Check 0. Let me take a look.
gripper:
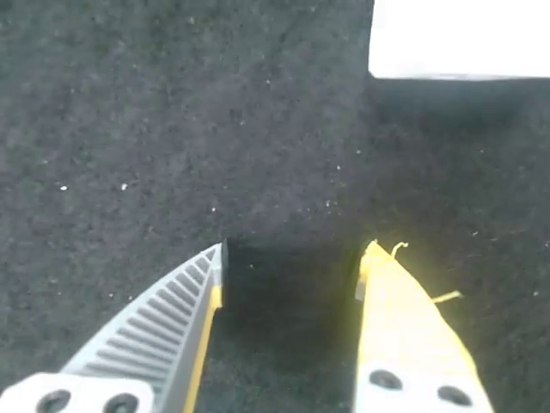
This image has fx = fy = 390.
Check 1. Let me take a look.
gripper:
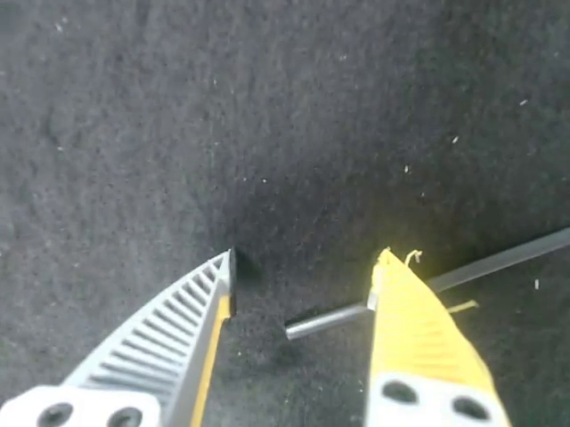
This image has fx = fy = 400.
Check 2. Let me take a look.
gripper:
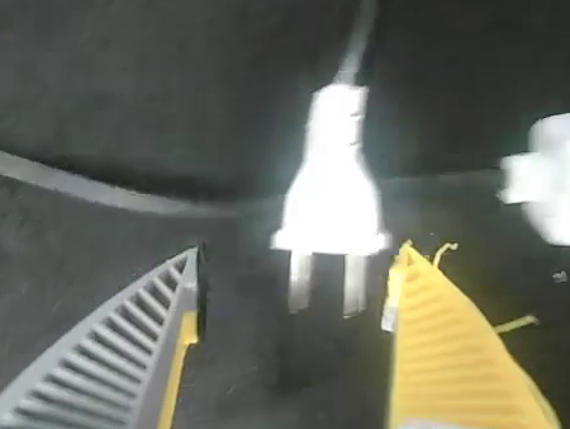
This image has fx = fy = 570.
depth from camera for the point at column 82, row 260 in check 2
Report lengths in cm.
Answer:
15.6
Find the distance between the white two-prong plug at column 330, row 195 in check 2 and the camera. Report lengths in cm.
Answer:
14.3
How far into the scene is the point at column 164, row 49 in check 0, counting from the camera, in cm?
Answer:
10.8
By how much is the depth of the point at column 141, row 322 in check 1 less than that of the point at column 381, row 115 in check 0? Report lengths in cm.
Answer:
2.7
